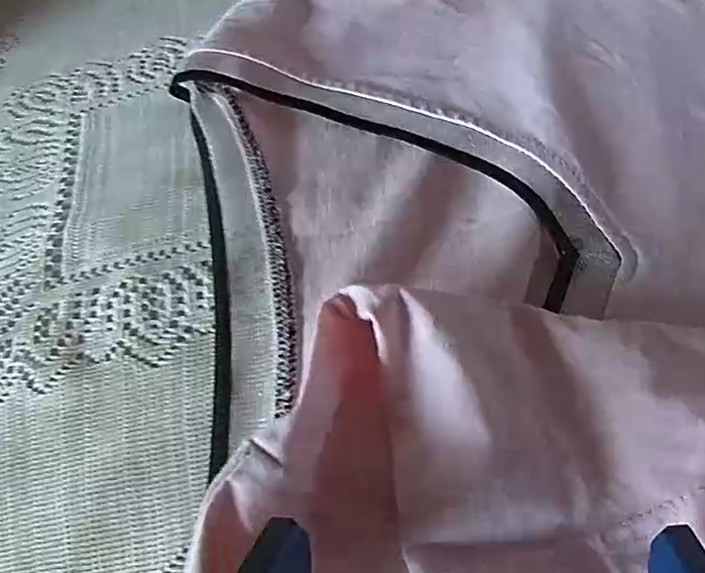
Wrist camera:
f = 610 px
**Quick one: depth of the folded-in sleeve at (615, 437), in centimetres?**
About 12.0 cm

**What's the camera depth reading for the pink T-shirt at (605, 179), in centimetres?**
About 18.9 cm

**How far does the point at (676, 380) sit from the pink T-shirt at (605, 179), in centimetres?**
About 9.0 cm

**The point at (163, 387) and the point at (299, 507): which of them is farther from the lens?**
The point at (163, 387)

**Can you measure the point at (364, 325) to the folded-in sleeve at (615, 437), in centimetres?**
About 6.1 cm

